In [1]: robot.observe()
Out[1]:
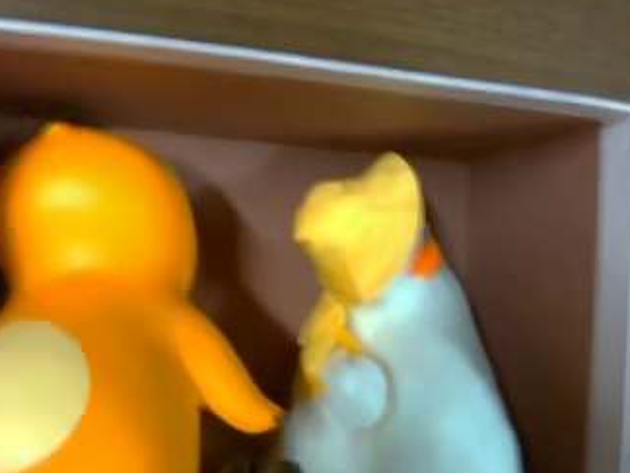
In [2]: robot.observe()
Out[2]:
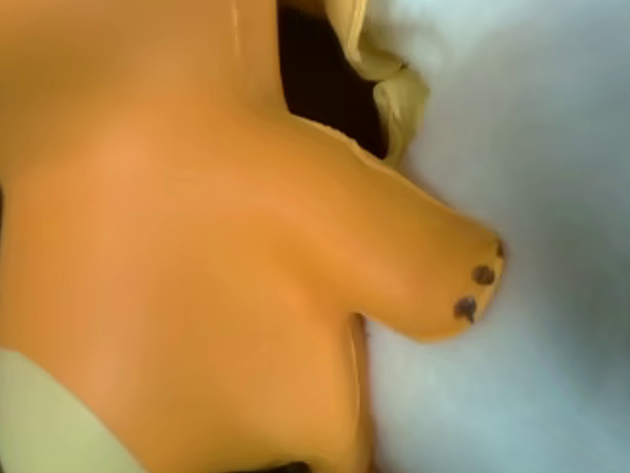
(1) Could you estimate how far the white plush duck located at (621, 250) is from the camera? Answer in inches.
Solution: 3.6 inches
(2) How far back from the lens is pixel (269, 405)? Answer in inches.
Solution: 3.2 inches
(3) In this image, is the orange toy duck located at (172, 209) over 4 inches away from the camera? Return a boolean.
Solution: false
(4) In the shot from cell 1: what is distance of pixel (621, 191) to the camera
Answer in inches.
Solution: 7.3 inches
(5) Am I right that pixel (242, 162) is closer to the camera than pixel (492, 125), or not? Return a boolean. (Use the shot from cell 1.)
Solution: false
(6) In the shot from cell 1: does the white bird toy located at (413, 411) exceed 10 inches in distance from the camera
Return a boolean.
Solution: false
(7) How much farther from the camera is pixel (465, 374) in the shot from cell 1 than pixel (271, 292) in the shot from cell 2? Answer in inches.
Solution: 4.6 inches
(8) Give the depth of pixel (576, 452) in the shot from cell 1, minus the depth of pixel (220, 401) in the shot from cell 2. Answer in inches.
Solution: 4.4 inches
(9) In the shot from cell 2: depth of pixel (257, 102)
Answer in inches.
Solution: 3.2 inches
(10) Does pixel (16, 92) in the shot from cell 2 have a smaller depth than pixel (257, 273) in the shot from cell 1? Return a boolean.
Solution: true
